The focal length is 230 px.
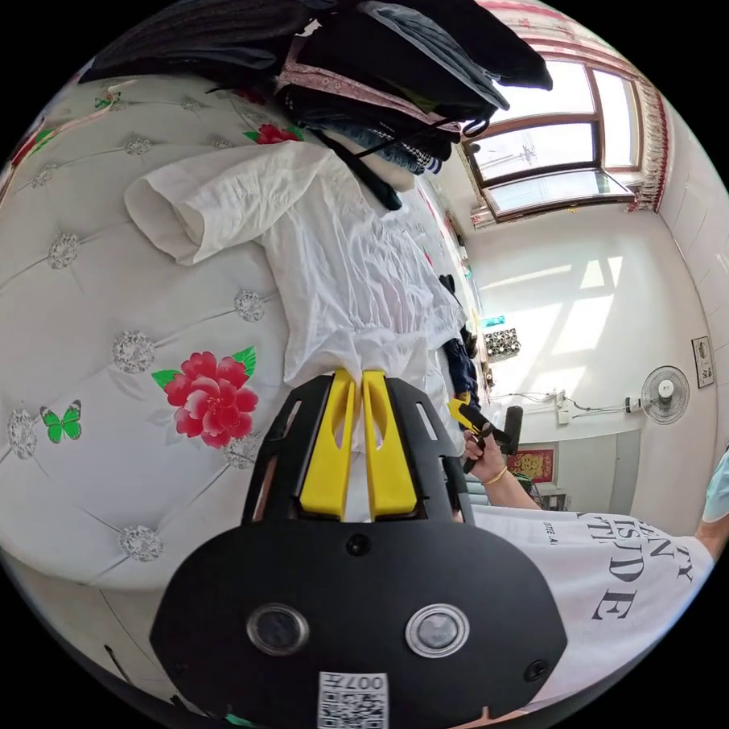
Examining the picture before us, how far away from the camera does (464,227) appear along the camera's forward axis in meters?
2.781

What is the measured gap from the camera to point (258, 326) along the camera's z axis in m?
0.292

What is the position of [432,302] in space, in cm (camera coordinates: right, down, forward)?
(25.9, -23.6, 82.4)

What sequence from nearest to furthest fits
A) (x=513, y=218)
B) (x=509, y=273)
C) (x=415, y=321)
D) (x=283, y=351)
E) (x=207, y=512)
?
(x=207, y=512) < (x=283, y=351) < (x=415, y=321) < (x=513, y=218) < (x=509, y=273)

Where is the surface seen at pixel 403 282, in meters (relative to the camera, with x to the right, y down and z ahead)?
(0.122, -0.256, 0.677)

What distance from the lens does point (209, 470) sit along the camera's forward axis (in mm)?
198

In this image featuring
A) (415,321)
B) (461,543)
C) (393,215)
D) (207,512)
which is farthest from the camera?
(393,215)

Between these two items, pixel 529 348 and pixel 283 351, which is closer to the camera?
pixel 283 351

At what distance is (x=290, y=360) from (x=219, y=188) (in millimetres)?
241

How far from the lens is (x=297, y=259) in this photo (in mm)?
341

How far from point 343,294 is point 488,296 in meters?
3.053

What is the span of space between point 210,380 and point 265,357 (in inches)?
3.32

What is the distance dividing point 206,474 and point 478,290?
342.3 cm

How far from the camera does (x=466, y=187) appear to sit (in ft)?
7.054

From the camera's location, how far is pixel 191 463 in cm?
18.4

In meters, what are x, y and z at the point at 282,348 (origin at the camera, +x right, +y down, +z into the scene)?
(-0.120, -0.024, 0.320)

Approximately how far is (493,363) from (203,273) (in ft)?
9.928

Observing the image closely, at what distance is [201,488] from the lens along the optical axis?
0.184 meters

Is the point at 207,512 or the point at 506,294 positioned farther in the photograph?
the point at 506,294

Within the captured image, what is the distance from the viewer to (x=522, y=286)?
2491 mm

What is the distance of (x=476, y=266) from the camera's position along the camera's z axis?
2885mm

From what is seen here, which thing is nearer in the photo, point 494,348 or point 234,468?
point 234,468

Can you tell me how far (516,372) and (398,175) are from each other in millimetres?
2646
